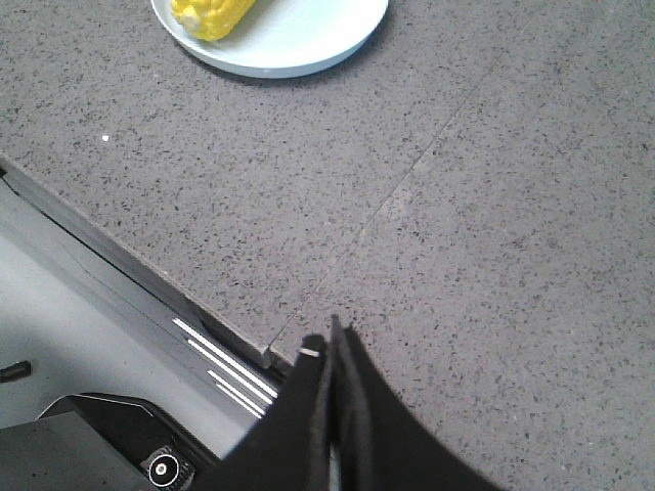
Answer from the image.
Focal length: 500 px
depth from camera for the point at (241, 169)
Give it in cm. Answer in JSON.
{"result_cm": 33}

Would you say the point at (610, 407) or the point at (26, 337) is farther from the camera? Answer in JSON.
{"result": "point at (26, 337)"}

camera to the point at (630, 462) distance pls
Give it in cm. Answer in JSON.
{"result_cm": 26}

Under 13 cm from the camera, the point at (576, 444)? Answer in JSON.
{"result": false}

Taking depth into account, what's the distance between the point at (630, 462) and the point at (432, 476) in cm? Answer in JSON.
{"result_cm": 26}

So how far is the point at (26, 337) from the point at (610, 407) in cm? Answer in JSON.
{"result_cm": 117}

